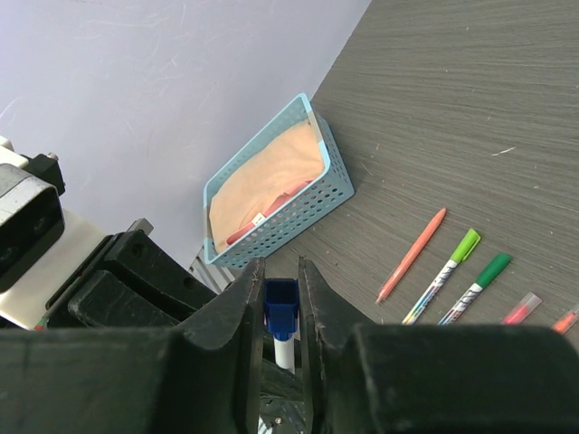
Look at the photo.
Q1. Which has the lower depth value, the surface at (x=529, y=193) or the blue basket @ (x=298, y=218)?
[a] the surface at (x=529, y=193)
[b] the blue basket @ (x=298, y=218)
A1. [a]

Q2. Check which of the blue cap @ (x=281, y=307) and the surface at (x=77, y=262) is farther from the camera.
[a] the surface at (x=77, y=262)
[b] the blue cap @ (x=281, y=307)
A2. [a]

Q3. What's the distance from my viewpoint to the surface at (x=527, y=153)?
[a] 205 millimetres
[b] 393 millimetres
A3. [b]

